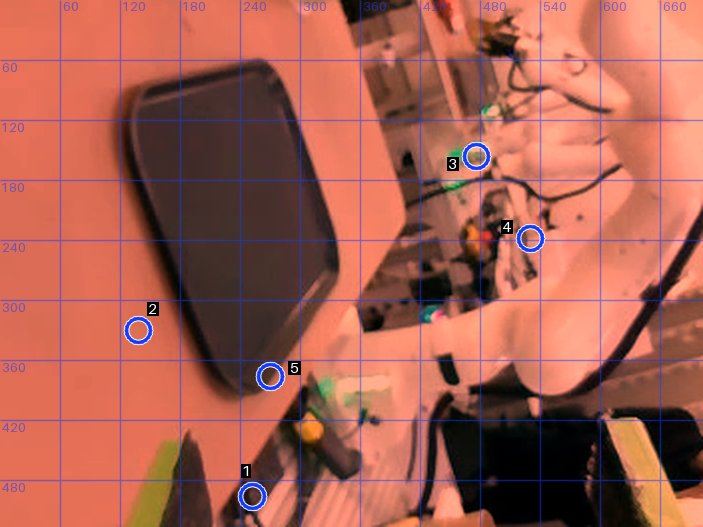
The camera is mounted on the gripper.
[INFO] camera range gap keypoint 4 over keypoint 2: 2273 millimeters
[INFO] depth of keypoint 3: 2636 millimeters
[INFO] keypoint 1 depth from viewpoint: 830 millimeters
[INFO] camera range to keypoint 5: 611 millimeters
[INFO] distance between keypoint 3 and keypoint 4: 394 millimeters
